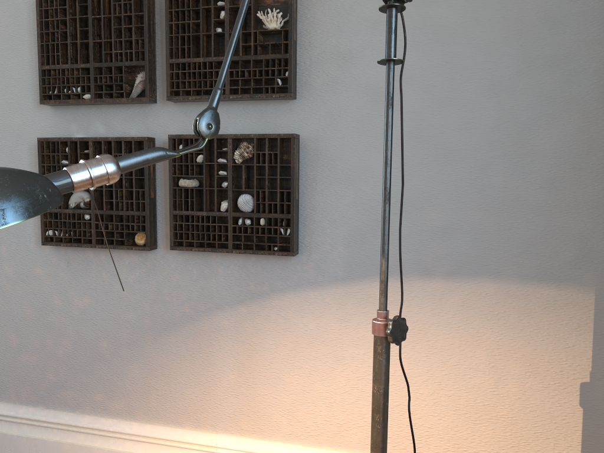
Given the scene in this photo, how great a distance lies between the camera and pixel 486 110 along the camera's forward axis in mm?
1662

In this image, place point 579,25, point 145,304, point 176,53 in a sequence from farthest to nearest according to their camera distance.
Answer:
point 145,304
point 176,53
point 579,25

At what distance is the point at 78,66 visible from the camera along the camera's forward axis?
1947 millimetres

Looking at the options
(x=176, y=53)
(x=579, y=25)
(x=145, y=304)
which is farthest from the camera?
(x=145, y=304)

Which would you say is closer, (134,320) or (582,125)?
(582,125)

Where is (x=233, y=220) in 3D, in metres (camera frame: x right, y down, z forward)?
(-0.24, -0.01, 1.84)

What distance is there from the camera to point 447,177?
1.70m

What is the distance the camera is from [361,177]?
1769 mm

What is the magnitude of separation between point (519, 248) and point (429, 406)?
0.60 m

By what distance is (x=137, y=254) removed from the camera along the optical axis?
1.99 m

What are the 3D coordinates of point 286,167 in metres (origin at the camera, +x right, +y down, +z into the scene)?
(-0.05, -0.19, 1.81)

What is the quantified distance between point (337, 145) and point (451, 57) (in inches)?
18.2

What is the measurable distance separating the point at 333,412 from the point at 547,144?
113 cm

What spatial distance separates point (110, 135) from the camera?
78.7 inches

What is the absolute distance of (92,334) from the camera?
2.06 metres

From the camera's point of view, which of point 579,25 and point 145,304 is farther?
point 145,304

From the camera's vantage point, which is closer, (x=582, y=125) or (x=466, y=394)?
(x=582, y=125)

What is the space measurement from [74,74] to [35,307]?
3.09 ft

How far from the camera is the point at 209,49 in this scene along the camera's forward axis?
1.87 metres

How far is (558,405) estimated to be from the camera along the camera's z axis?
165 centimetres

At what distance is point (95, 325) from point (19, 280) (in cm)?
39

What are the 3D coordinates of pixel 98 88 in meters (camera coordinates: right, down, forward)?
(-0.76, -0.51, 1.97)

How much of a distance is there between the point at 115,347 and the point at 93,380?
6.8 inches
